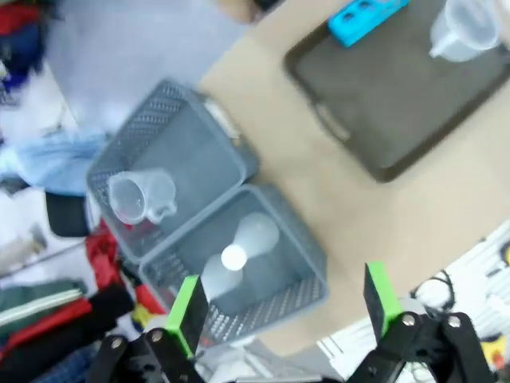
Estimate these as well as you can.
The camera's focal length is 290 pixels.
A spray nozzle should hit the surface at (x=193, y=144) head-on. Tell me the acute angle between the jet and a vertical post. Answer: About 1 deg
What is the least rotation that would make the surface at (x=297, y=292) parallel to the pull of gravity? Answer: About 1 deg
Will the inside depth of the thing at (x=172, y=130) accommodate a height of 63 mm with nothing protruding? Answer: Yep
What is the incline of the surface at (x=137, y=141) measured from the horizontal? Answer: About 87 deg
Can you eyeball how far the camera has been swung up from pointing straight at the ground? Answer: About 21 deg
